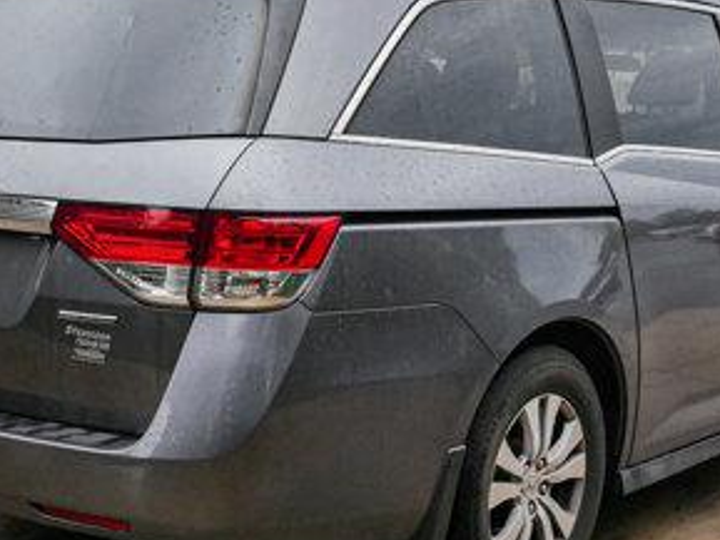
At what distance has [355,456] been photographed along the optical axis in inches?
122

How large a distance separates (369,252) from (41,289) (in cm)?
73

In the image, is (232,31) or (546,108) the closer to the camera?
(232,31)

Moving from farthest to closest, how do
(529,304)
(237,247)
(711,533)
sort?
1. (711,533)
2. (529,304)
3. (237,247)

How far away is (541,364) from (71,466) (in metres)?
1.24

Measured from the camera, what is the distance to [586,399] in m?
3.78

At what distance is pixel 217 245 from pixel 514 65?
1.17 meters

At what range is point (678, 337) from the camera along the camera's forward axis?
4.10 metres

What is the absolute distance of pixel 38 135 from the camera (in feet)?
10.5

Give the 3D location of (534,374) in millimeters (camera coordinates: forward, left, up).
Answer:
(3538, -440, -265)

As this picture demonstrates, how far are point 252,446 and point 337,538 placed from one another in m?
0.39

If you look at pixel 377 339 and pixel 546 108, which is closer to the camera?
pixel 377 339

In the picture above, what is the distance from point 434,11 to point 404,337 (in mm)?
858

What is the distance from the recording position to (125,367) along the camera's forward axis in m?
2.98

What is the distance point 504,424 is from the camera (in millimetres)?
3465

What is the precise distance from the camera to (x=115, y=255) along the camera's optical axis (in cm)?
295

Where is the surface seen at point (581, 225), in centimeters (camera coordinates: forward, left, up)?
(370, -58, 12)

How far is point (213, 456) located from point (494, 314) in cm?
83

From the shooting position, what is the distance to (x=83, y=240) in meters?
2.99

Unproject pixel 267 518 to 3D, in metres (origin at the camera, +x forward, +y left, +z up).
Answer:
(3.01, 0.20, -0.54)

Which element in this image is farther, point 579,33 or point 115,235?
point 579,33

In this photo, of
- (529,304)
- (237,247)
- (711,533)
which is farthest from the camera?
(711,533)

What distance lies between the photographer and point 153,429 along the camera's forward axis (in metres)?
2.94
